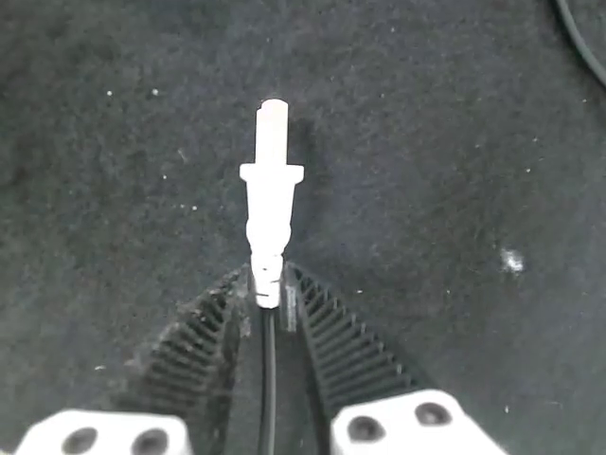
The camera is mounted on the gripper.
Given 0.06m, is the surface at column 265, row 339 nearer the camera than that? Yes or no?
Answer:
No
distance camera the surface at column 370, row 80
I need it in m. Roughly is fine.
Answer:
0.13m
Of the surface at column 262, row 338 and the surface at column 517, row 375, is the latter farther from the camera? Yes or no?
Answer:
Yes
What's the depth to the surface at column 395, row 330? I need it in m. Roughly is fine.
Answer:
0.15m
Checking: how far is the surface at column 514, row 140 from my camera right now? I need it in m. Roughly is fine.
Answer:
0.14m
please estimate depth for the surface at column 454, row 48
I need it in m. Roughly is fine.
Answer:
0.13m
